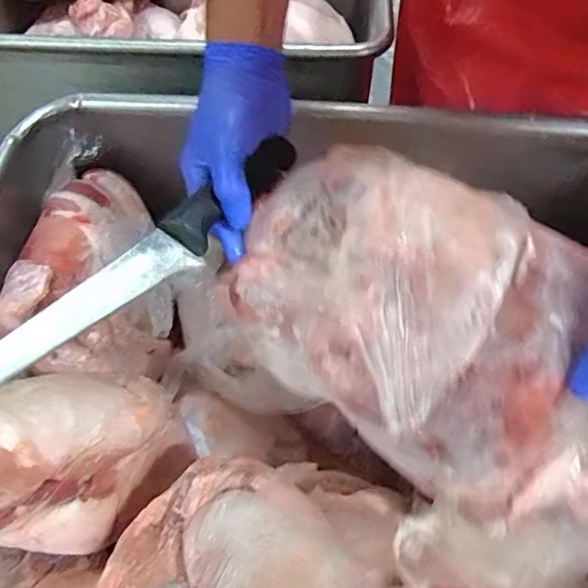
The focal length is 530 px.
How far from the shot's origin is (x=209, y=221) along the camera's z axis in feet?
1.295

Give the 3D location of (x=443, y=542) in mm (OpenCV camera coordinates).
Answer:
(113, 188, 427)

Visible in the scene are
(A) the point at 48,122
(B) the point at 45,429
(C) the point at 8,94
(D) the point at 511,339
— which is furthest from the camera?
(C) the point at 8,94

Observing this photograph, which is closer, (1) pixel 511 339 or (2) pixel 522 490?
(1) pixel 511 339

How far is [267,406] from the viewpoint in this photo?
0.669 meters

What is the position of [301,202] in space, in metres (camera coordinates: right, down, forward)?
(0.005, -0.068, 0.391)

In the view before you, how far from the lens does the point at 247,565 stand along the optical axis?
0.382 m

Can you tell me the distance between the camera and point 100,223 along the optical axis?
54.2cm

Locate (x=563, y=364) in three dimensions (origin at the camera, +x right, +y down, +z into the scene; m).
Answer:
(0.147, 0.037, 0.299)

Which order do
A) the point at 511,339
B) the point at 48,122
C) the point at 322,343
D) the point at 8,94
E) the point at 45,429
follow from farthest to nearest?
the point at 8,94 > the point at 48,122 > the point at 45,429 > the point at 322,343 > the point at 511,339

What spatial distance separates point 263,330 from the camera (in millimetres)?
374

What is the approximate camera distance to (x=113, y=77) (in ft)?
1.982

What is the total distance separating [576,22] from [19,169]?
0.526 m

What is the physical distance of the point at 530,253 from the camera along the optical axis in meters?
0.310

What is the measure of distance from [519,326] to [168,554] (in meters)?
0.304

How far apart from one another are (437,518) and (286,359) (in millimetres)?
190

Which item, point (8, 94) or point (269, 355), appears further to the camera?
point (8, 94)

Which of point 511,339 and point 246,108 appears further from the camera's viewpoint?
point 246,108

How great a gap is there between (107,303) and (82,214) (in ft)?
0.695

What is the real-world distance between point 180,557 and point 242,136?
31.6 cm

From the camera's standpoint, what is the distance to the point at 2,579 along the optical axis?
0.485 metres

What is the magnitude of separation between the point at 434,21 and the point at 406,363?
1.448 feet

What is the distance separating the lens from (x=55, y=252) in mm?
496
